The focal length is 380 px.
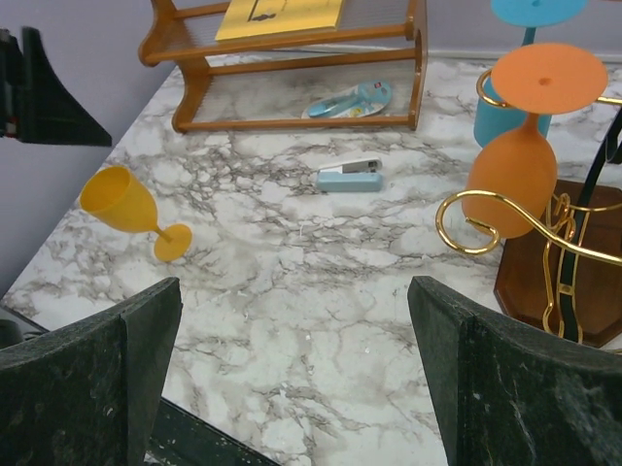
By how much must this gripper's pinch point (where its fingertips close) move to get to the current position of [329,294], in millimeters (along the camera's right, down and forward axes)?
(31, 66, 389)

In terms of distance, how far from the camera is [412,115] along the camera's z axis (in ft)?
1.991

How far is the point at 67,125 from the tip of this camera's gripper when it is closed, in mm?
351

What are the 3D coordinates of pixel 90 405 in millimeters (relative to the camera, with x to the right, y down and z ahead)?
(-50, 38, 85)

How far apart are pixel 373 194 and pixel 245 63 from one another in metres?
0.465

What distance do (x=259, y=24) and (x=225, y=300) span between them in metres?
0.446

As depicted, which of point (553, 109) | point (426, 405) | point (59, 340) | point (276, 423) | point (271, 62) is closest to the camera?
point (59, 340)

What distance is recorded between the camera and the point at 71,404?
0.078m

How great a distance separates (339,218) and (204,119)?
412mm

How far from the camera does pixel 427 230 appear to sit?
54.2 centimetres

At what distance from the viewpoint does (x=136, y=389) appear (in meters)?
0.107

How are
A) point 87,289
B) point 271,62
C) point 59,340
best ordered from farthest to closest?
point 271,62, point 87,289, point 59,340

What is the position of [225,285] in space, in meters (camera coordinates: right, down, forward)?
(-0.135, 0.079, 0.594)

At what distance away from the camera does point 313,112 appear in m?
0.693

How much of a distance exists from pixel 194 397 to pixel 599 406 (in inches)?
21.55

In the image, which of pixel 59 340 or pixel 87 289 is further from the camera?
pixel 87 289

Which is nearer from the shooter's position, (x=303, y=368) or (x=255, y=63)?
(x=303, y=368)

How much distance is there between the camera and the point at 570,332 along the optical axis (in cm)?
35.9

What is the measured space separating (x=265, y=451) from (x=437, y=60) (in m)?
0.696

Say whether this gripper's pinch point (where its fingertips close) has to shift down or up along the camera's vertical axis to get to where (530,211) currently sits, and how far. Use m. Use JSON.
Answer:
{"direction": "up", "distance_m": 0.040}

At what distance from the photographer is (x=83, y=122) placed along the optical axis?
1.269ft

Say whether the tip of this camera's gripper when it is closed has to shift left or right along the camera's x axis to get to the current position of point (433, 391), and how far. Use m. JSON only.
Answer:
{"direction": "right", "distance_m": 0.046}

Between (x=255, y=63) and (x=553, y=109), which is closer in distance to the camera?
(x=553, y=109)

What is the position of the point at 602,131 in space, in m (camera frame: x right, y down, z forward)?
(0.412, -0.147, 0.538)

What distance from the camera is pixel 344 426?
0.452 metres

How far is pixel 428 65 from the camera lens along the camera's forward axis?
2.306 ft

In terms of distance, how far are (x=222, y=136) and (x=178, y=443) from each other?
1.790 feet
